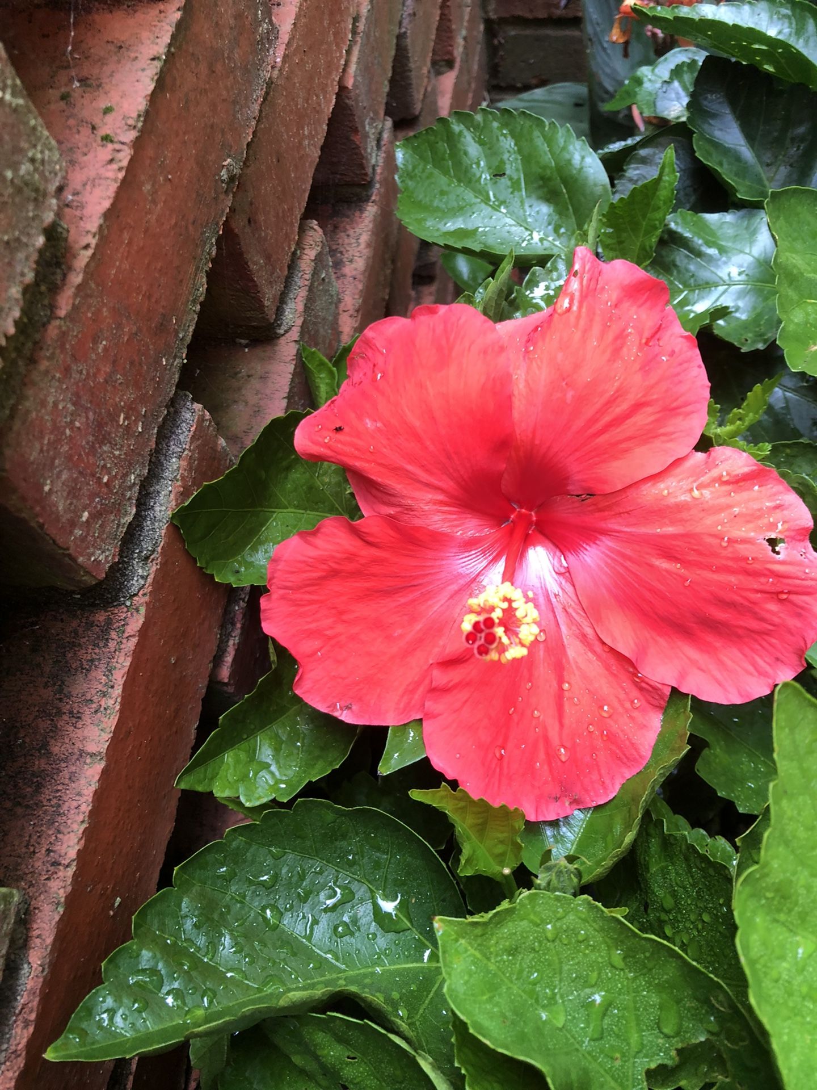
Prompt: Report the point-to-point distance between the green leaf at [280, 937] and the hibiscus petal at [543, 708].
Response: Approx. 0.079 m.

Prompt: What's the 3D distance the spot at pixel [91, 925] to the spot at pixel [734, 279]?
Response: Approx. 0.264 m.

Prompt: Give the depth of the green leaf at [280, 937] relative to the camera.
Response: Approx. 0.268 m.

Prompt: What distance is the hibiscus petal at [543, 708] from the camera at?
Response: Approx. 0.274 m.

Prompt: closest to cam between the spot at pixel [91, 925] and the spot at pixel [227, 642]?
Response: The spot at pixel [91, 925].

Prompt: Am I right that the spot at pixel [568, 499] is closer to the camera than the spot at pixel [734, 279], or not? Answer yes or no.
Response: Yes.

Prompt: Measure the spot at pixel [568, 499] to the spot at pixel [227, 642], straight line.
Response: Approx. 0.104 m.

